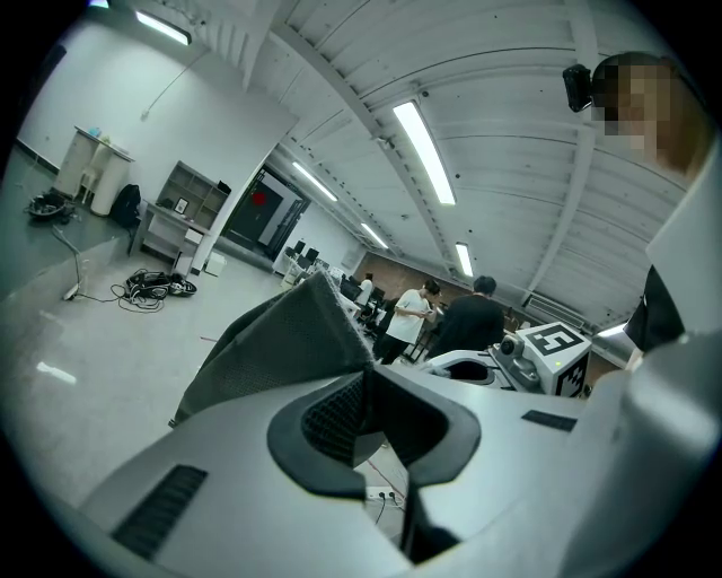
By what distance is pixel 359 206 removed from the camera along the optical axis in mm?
4267

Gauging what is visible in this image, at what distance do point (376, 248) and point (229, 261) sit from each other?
4.179 meters

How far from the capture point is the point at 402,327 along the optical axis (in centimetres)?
211.0

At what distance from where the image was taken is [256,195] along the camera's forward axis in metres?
4.556

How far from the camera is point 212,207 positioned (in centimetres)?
176.5

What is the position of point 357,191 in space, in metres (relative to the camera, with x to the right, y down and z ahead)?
(-0.150, -2.226, 3.671)

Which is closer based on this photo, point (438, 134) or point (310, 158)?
point (438, 134)

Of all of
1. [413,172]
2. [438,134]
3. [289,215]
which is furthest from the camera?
[289,215]

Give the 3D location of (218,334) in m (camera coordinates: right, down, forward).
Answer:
(-1.452, 0.478, 1.378)

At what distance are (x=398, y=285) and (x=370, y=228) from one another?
5.990 feet

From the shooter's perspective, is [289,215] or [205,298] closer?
[205,298]

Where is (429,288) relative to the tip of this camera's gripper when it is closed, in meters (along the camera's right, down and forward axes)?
(0.810, -0.035, 1.941)

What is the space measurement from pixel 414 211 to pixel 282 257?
4.118 metres

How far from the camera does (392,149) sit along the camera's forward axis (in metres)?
1.509

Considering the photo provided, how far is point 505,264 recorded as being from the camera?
2.904m

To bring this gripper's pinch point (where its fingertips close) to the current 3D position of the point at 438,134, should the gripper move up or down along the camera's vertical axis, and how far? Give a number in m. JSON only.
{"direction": "up", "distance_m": 1.705}

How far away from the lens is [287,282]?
4367 millimetres

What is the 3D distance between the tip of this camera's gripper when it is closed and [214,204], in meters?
2.887

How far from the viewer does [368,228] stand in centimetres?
459.4

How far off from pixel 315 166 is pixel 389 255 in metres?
3.290

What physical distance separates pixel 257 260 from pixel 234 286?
2.346 metres

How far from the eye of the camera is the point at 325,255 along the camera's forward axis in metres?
5.123

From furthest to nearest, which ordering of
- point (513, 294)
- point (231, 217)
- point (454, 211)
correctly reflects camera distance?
point (231, 217), point (513, 294), point (454, 211)

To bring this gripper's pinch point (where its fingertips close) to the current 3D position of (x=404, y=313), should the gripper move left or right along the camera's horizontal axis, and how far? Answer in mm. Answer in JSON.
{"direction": "right", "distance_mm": 503}

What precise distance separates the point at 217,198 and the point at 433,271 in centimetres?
502.0

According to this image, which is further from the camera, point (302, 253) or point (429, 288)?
point (302, 253)

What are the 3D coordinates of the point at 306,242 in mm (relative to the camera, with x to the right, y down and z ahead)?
(-1718, -1349, 4904)
